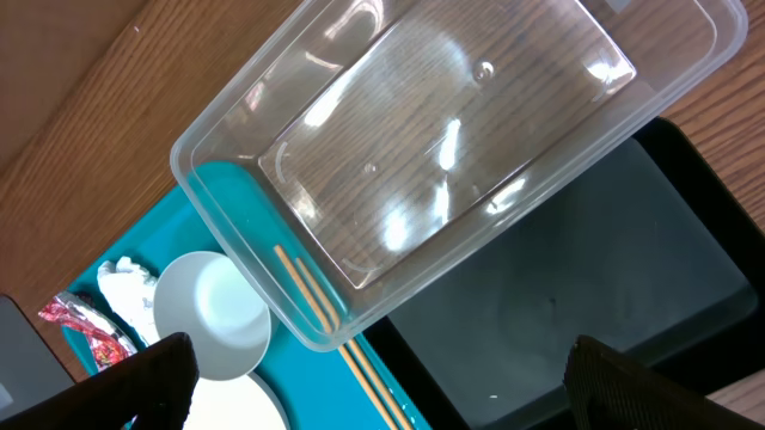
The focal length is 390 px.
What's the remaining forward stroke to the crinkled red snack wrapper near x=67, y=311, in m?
Depth-wise, along the approach, the crinkled red snack wrapper near x=67, y=311 lies in front of the fingers by 0.242 meters.
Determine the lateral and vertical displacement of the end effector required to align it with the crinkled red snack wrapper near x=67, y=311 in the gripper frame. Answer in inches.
Aligning the claw with the crinkled red snack wrapper near x=67, y=311 in gripper coordinates takes 12.6 inches left and 7.2 inches down.
